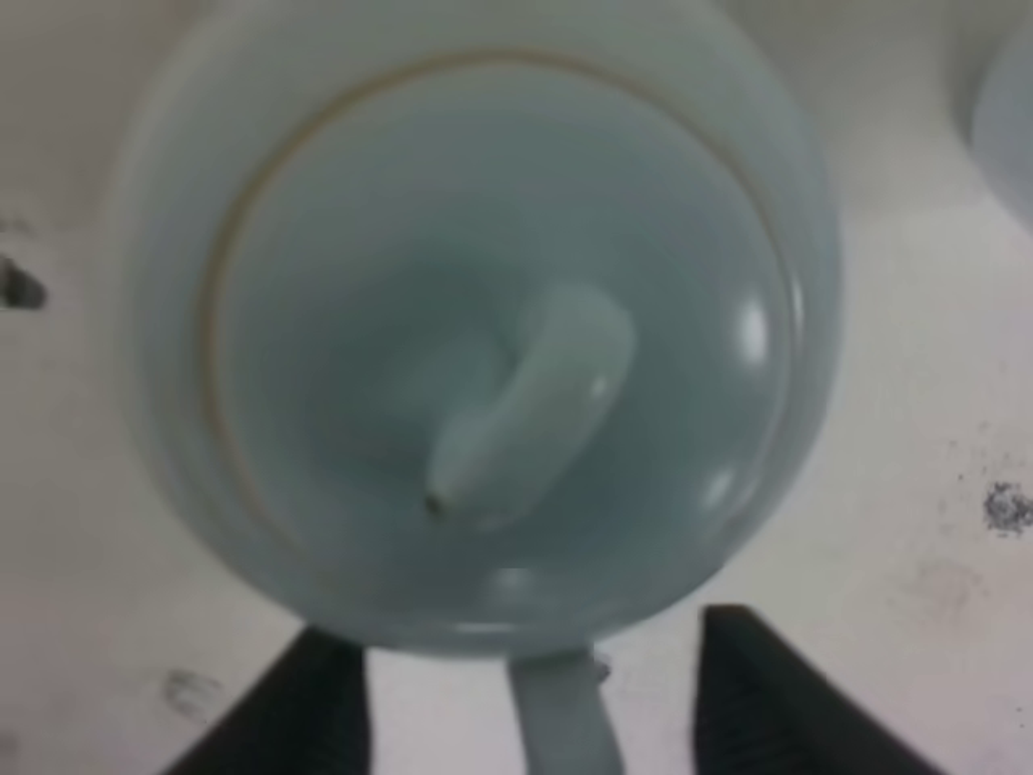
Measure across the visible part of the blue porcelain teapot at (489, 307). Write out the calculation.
True size: about 11.6 cm
Edges: (153, 104), (787, 487)
Apparent size = sqrt((787 - 153)^2 + (487 - 104)^2) = 741 px
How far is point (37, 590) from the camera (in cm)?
15.7
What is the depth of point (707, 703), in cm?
10.3
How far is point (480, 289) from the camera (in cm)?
7.2
